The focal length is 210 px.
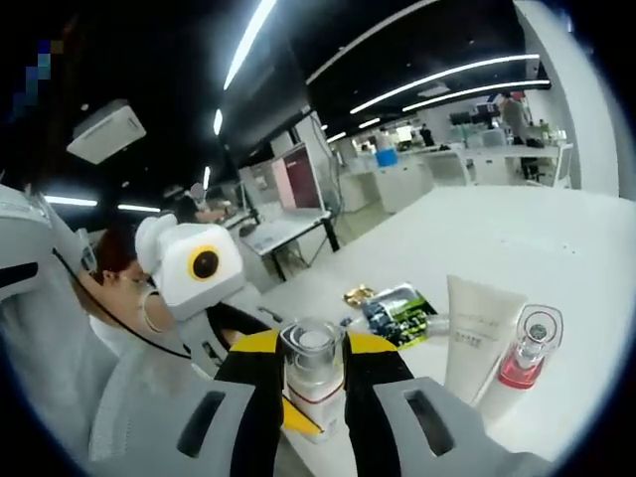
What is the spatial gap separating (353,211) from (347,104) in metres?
2.633

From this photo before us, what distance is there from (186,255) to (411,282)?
0.423 m

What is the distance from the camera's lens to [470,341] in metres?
0.108

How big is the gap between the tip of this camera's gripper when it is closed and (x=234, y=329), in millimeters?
94

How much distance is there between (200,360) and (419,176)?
2.623m

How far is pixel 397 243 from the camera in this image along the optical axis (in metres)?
0.606

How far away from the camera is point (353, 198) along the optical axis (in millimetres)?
3718

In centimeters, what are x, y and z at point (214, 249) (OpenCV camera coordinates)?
(-7.3, 0.8, 14.1)

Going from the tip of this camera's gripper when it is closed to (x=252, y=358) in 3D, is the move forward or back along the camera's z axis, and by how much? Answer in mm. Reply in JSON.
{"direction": "back", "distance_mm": 50}

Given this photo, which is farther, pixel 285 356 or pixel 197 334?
pixel 197 334

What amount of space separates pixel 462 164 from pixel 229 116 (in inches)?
71.00

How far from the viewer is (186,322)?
136 millimetres

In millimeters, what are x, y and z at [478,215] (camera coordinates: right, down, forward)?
(556, -83, 555)

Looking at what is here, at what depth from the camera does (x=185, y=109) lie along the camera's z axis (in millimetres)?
2164

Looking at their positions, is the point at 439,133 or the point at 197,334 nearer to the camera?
the point at 197,334

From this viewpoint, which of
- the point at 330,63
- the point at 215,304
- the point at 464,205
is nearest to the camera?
the point at 215,304

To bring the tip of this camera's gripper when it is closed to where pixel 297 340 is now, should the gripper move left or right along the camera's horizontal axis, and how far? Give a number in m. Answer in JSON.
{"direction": "left", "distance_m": 0.020}

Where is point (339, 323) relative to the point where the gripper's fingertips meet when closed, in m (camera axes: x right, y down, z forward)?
(0.036, 0.107, 0.257)

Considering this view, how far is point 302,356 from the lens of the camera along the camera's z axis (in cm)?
9.4

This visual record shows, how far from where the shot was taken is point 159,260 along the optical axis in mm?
127

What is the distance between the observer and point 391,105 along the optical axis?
158.48 inches

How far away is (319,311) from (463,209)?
0.643 metres

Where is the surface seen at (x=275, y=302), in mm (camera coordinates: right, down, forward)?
(-104, 168, 538)

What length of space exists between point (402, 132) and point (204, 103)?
4.193 meters

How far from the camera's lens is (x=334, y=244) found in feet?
2.877

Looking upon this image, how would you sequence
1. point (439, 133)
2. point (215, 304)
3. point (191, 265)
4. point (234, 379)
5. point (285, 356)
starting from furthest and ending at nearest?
1. point (439, 133)
2. point (215, 304)
3. point (191, 265)
4. point (285, 356)
5. point (234, 379)

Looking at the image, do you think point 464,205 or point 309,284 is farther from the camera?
point 464,205
